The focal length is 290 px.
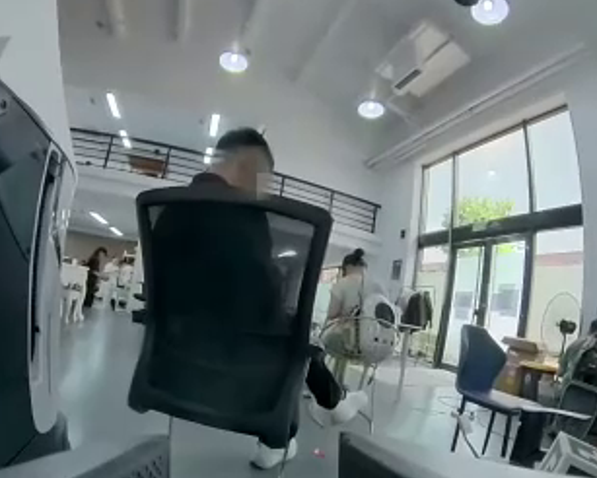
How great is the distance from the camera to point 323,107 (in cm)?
715.9

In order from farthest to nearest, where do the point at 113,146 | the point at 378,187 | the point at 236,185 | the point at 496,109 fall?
1. the point at 378,187
2. the point at 113,146
3. the point at 496,109
4. the point at 236,185

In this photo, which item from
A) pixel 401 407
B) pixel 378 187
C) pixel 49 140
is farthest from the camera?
pixel 378 187

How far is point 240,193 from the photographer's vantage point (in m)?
0.65

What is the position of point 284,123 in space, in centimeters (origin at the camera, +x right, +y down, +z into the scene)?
(-28.2, -273.5, 692.3)

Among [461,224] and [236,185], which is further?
[461,224]

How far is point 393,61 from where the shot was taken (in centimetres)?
527.2

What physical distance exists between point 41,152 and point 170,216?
1.108ft

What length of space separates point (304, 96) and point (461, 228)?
4.56 metres

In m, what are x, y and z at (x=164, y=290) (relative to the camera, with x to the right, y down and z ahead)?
(-0.361, 0.132, 0.733)

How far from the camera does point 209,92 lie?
6.24 m

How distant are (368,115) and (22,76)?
20.115 ft

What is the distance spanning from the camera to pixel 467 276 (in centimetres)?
531.3

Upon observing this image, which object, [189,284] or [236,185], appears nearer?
[189,284]

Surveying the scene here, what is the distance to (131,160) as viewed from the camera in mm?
6032

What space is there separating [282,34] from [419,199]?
456.0 cm

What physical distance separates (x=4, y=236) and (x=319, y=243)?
2.207 ft

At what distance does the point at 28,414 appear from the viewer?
460 millimetres

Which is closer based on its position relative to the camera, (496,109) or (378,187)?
(496,109)

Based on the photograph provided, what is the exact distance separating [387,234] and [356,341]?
220.14 inches

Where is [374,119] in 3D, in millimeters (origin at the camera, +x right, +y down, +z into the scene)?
(1935, -3055, 7459)

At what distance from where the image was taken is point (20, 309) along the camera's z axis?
18.91 inches

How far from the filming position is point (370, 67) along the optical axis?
6057mm
